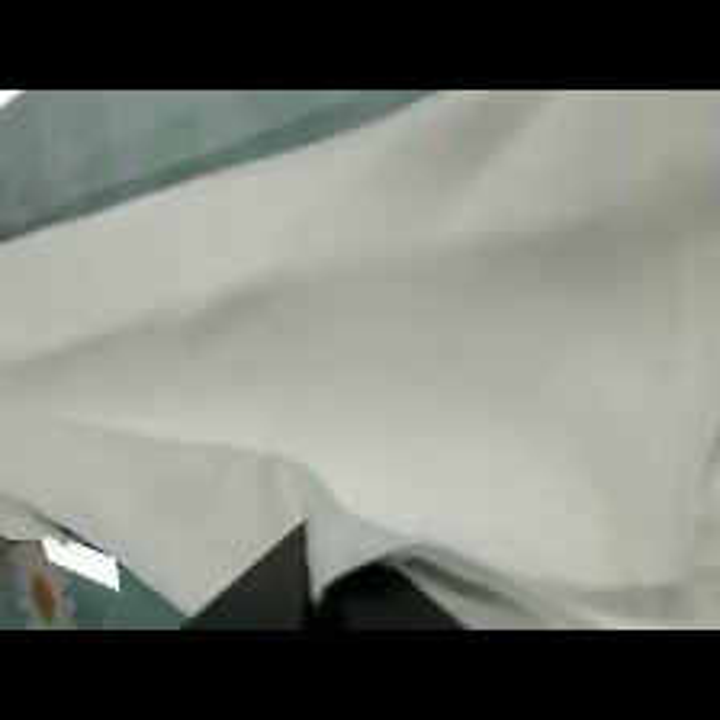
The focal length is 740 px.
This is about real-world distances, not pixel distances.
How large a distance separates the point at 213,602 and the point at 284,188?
21.3cm

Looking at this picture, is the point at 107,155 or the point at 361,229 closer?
the point at 361,229

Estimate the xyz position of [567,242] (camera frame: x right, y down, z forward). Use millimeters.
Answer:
(83, -51, 240)

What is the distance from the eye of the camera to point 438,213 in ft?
0.875

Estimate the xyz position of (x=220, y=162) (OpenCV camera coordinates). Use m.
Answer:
(-0.042, -0.109, 0.338)

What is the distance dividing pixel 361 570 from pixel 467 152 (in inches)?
6.19

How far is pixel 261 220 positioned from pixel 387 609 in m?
0.223

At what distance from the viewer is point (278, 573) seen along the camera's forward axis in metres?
0.157

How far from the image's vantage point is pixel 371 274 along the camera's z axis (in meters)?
0.294

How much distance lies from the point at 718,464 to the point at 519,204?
0.102 meters

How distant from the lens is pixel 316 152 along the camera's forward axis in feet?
0.967

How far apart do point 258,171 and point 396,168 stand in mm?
76

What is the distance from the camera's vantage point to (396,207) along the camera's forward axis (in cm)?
27.7

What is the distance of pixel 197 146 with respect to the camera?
1.139 ft

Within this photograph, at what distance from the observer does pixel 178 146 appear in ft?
1.173

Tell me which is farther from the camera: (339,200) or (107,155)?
(107,155)

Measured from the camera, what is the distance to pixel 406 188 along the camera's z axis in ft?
0.888

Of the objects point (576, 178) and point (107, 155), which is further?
point (107, 155)

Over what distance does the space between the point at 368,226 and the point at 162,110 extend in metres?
0.140

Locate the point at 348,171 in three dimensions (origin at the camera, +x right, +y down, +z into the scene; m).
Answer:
(0.014, -0.088, 0.285)

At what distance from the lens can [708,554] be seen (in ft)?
0.724
